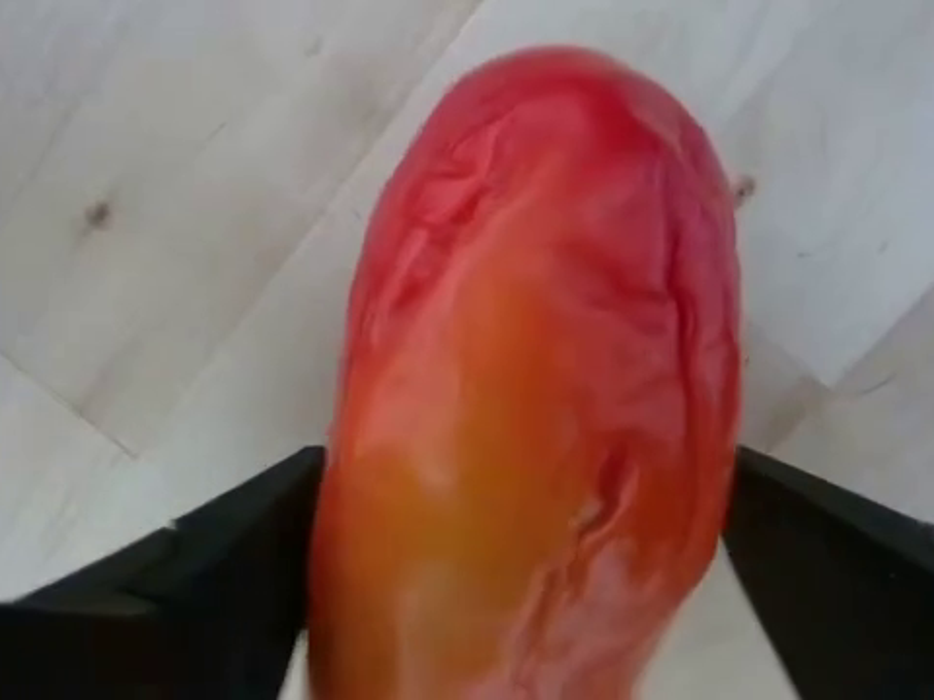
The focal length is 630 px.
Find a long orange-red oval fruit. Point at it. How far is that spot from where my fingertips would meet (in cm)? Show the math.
Where the fingertips would meet: at (516, 466), depth ≈ 11.0 cm
Long orange-red oval fruit: at (528, 477), depth ≈ 7.2 cm
Forward = object depth - fingertip depth = 7.2 - 11.0 = -3.8 cm
Right of the fingertips ≈ -0.2 cm
Down from the fingertips ≈ -0.5 cm
Total distance = √(forward² + right² + down²) = √((-3.8)² + (-0.2)² + (-0.5)²) = 3.8 cm
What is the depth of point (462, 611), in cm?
7.4
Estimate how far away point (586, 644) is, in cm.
8.0
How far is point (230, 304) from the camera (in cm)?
12.0
